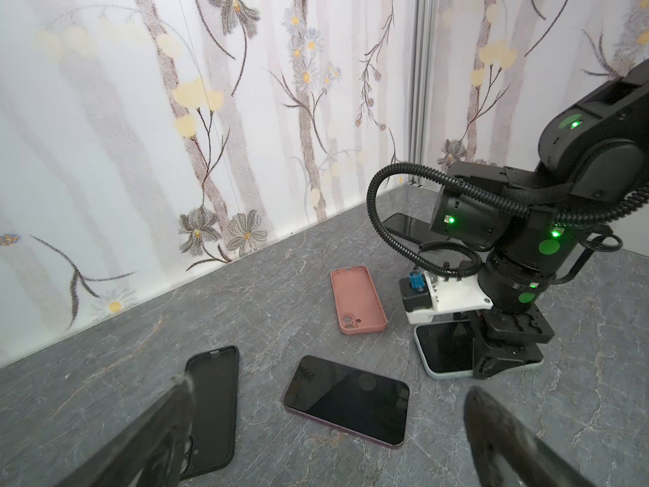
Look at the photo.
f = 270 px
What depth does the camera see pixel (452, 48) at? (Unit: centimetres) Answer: 70.8 centimetres.
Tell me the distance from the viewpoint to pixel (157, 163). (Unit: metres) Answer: 0.513 metres.
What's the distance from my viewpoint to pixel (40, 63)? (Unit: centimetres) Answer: 39.0 centimetres.
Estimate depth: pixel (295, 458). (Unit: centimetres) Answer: 29.6 centimetres.
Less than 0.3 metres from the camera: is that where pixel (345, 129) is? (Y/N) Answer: N.
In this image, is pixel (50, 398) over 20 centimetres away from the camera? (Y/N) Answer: Y.
